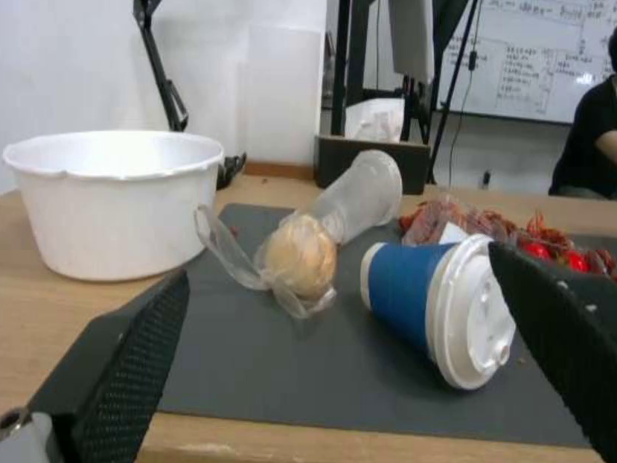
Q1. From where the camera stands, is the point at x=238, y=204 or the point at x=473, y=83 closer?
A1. the point at x=238, y=204

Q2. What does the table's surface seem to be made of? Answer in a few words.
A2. Light-coloured wood

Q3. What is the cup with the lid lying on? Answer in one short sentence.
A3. The cup with the lid is lying on a dark grey mat.

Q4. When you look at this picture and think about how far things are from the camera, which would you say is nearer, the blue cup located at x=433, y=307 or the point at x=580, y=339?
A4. the point at x=580, y=339

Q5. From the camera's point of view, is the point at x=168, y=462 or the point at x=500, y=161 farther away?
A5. the point at x=500, y=161

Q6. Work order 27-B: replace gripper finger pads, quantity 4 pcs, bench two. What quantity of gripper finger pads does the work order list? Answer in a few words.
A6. 4 pcs

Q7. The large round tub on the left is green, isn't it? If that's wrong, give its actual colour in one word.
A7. White

